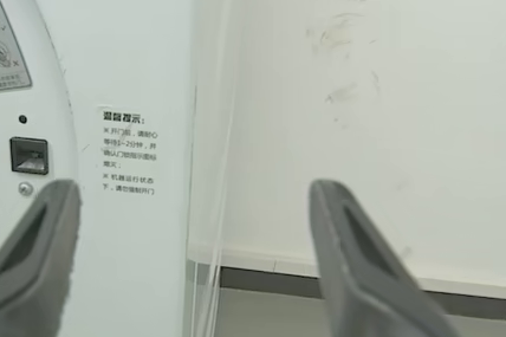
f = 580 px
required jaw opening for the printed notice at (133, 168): 32 millimeters
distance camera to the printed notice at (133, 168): 321 millimeters
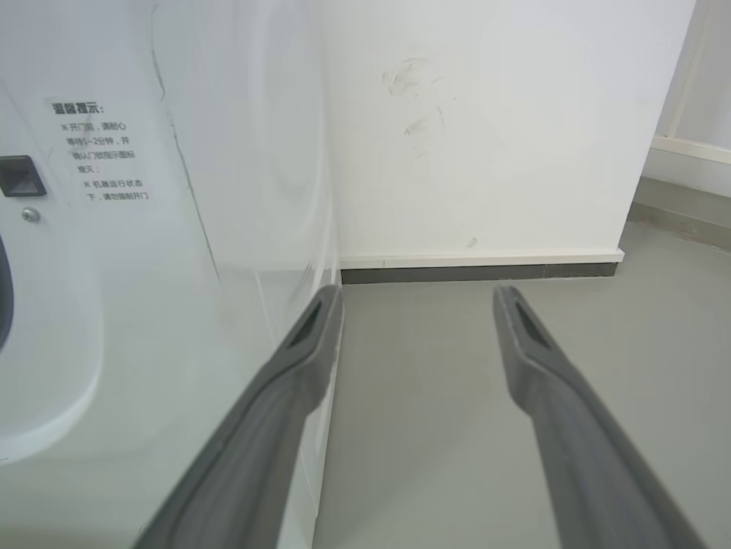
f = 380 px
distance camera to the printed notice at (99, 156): 176 millimeters
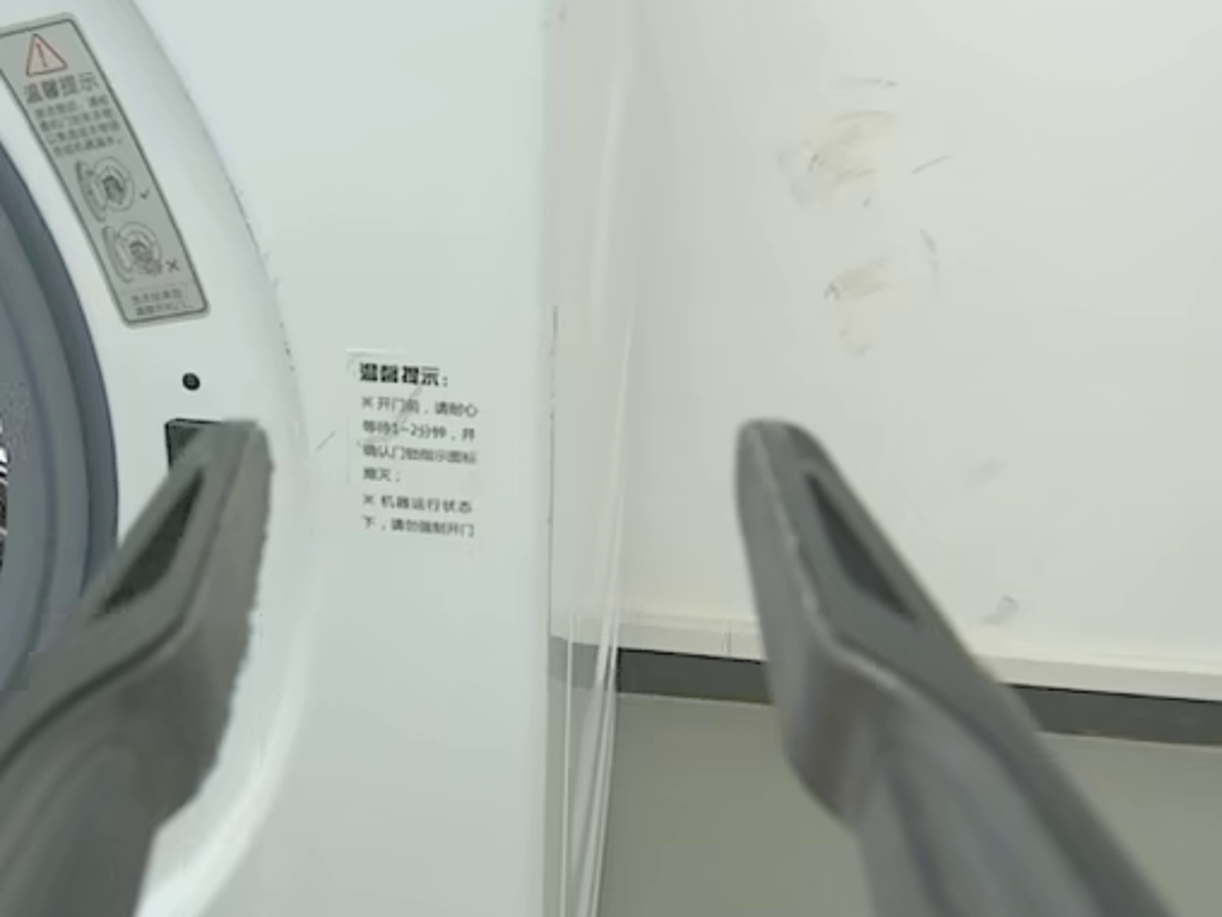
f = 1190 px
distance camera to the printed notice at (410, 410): 298 millimeters
